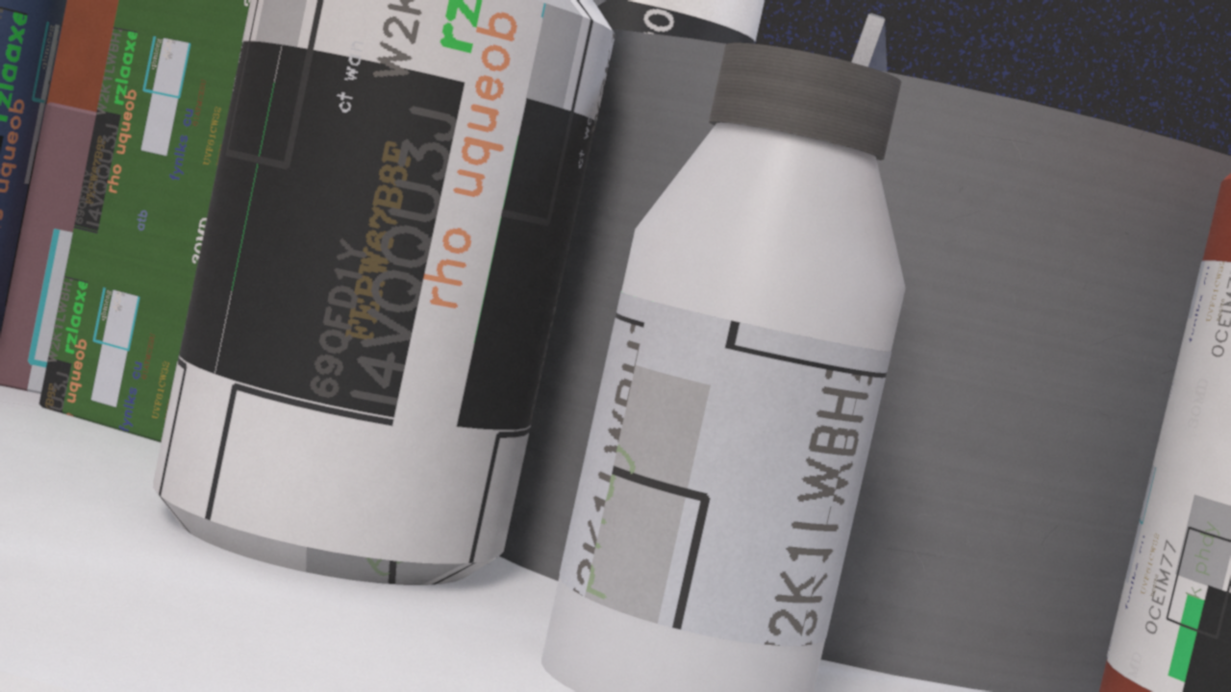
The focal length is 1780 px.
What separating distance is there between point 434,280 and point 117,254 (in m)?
0.146

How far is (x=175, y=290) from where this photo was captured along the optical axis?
43.1cm

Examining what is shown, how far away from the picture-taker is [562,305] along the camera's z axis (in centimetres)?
37.6

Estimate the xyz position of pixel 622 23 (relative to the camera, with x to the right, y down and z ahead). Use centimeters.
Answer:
(0.3, -11.5, 63.3)

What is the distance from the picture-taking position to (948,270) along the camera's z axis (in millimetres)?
344

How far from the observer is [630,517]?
0.283m

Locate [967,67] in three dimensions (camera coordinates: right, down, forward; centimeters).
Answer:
(62.3, -49.2, 314.0)

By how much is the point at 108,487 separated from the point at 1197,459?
214 millimetres

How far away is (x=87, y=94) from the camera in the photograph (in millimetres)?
1289

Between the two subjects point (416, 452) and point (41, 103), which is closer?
point (416, 452)

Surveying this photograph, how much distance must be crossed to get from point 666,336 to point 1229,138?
10.579 ft

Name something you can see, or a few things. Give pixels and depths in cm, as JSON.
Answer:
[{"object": "bottle", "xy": [738, 394], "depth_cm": 27.7}]

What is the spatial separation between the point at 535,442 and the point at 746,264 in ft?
0.373

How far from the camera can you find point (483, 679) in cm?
28.3

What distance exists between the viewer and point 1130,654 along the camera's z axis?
321 millimetres

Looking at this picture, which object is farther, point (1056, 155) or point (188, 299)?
point (188, 299)

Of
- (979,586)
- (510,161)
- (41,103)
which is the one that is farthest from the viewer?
(41,103)

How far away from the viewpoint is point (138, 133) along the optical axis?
1.429 feet
